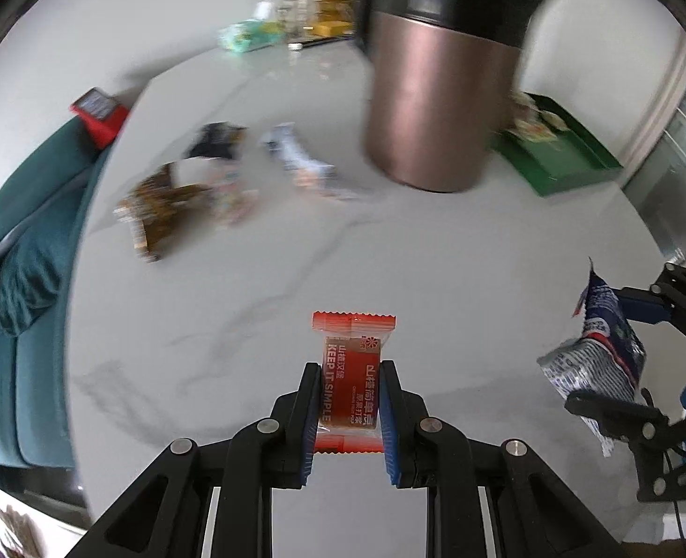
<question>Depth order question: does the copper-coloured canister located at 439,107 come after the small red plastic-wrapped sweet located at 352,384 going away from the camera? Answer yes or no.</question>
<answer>Yes</answer>
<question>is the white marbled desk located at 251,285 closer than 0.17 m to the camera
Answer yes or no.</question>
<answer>No</answer>
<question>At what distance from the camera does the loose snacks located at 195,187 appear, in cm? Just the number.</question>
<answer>23.6</answer>
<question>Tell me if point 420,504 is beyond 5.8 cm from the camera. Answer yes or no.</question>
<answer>Yes</answer>
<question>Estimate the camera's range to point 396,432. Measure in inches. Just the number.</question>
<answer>2.9</answer>
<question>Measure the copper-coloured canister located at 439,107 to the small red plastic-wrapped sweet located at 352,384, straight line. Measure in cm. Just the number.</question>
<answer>21.4</answer>
